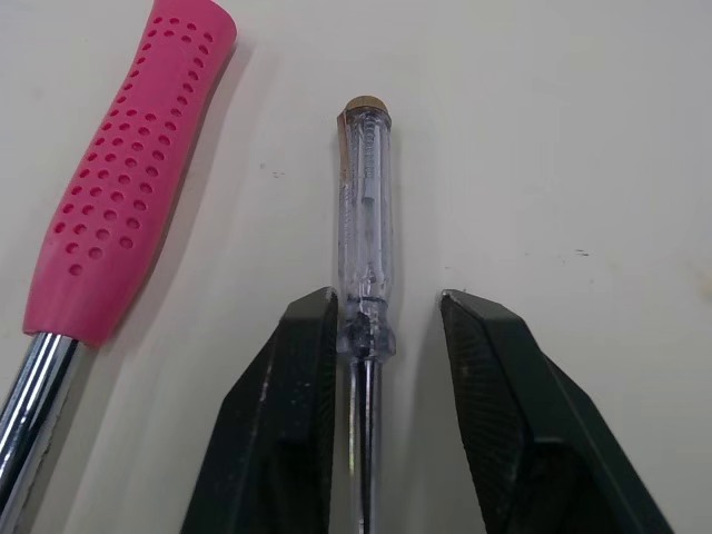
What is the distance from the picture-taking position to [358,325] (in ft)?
0.301

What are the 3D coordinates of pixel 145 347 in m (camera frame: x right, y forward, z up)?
(-0.048, 0.098, -0.018)

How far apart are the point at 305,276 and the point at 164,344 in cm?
3.6

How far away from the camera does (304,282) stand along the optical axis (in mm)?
107

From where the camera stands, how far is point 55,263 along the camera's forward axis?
0.303 ft

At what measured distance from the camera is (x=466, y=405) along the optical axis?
81mm

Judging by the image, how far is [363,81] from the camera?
0.137m

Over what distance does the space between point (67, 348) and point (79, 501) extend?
0.100 feet

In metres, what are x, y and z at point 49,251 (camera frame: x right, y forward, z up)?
(-0.067, 0.094, 0.004)

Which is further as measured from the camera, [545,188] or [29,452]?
[545,188]

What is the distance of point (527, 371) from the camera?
0.066 m

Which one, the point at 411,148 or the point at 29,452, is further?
the point at 411,148

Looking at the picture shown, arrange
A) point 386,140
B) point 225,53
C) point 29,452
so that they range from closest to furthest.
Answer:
point 29,452 < point 386,140 < point 225,53

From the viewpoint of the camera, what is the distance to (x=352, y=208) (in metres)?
0.104

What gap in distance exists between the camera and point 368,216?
0.337 ft

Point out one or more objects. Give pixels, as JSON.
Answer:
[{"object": "clear screwdriver", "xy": [366, 223]}]

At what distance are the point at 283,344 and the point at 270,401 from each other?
1.1 cm

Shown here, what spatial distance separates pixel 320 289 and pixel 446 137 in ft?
0.211
